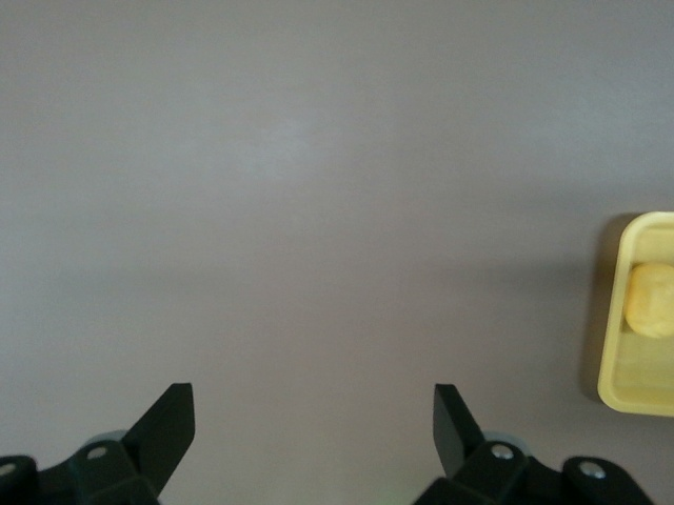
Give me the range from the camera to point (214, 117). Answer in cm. 56.3 centimeters
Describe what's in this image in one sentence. Two black gripper fingers at the bottom edge over a plain grey surface, with a yellow tray holding a rounded yellow object partly in view at the right.
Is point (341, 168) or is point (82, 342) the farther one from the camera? point (82, 342)
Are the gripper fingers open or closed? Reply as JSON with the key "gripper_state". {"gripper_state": "open"}
